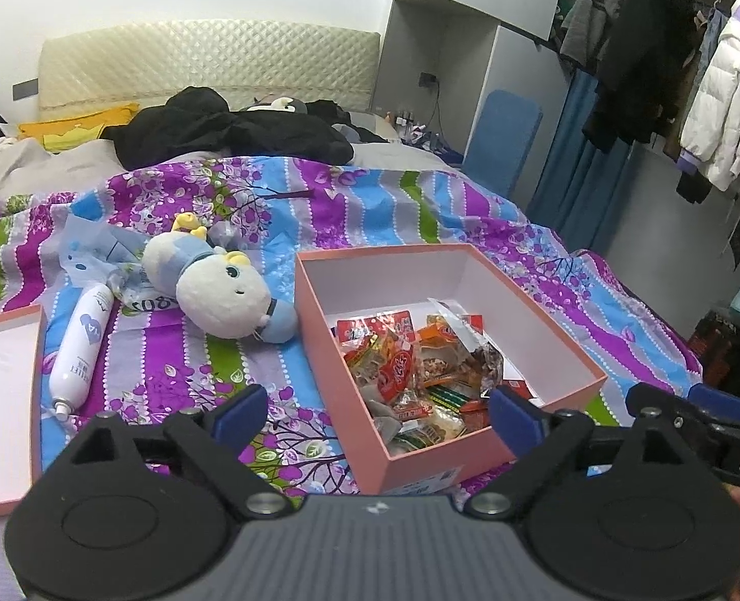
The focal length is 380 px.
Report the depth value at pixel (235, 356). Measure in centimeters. 50.6 cm.
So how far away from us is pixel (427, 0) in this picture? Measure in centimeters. 148.9 cm.
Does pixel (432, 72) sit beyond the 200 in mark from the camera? No.
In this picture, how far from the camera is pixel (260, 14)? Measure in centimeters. 148.2 cm.
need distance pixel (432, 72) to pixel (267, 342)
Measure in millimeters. 2150 mm.
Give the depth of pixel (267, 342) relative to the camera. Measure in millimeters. 527 mm.
